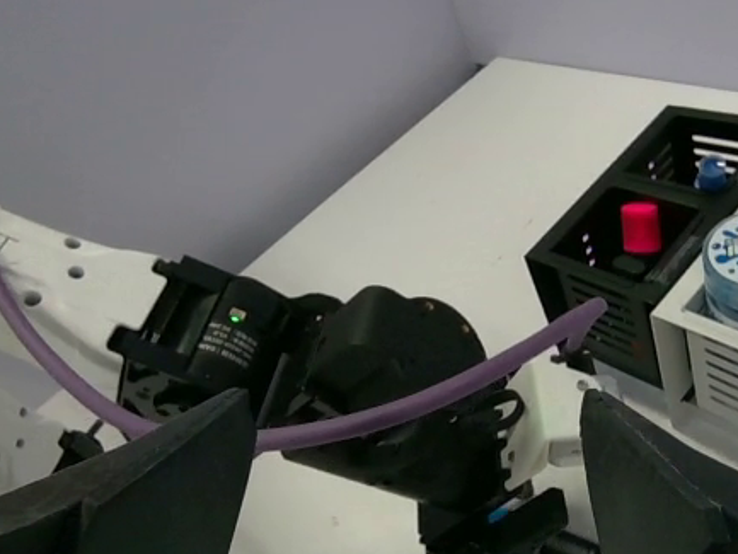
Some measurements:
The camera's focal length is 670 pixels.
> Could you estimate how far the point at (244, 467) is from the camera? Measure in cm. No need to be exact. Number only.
14
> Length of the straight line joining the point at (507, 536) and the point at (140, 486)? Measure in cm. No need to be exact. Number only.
30
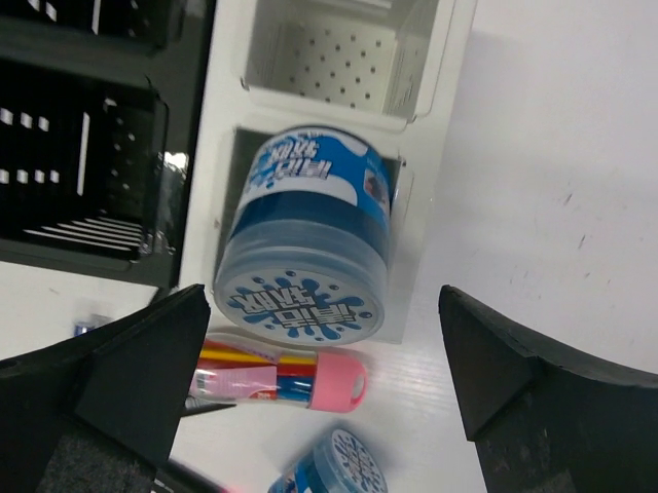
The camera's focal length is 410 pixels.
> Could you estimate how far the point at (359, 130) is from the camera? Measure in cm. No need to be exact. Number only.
18
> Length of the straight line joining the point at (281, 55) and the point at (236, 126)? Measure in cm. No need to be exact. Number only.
12
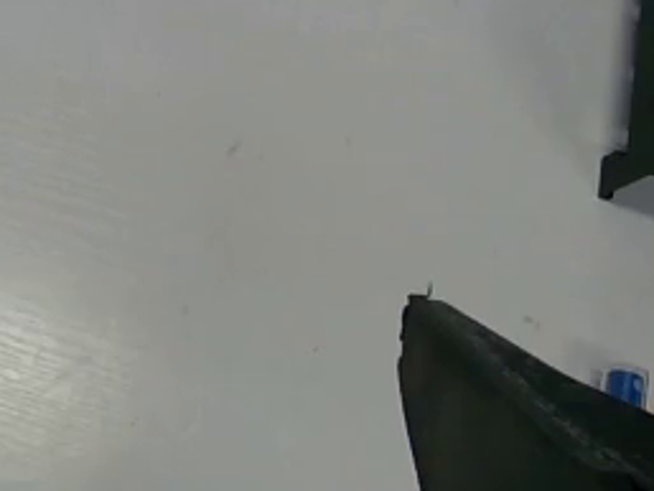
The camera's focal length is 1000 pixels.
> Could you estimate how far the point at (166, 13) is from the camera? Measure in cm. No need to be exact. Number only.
41
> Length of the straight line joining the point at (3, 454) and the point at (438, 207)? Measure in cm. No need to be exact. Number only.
20
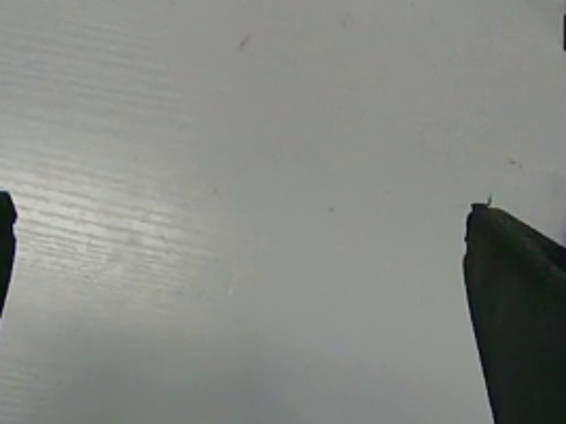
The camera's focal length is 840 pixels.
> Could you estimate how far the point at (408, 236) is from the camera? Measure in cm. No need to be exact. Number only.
39
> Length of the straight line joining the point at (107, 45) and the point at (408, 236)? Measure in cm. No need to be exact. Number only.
16
